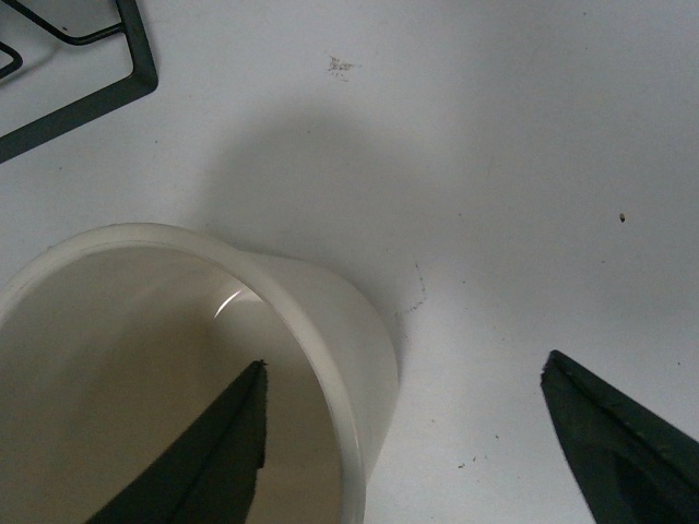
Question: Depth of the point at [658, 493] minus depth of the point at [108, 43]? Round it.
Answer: -13 centimeters

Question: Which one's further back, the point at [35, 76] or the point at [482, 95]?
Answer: the point at [35, 76]

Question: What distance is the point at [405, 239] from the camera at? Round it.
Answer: 17 centimeters

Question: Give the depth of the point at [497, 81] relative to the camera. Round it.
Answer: 16 centimeters

